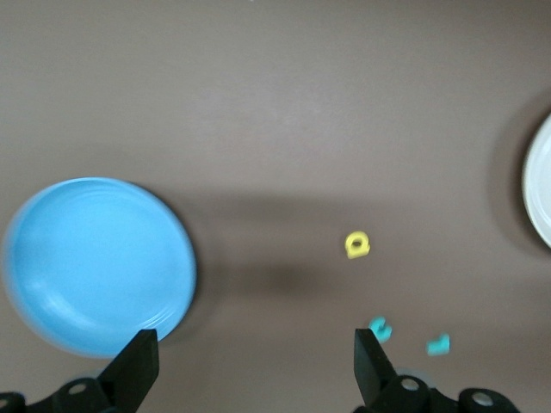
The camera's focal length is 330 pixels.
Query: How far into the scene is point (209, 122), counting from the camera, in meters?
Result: 0.352 m
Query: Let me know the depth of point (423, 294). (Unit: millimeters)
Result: 381 mm
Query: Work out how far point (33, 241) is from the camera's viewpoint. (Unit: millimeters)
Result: 358 mm
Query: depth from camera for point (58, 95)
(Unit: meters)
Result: 0.348 m
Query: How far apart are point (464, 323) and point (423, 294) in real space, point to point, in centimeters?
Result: 6.3 cm
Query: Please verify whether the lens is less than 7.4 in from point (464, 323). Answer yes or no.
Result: no
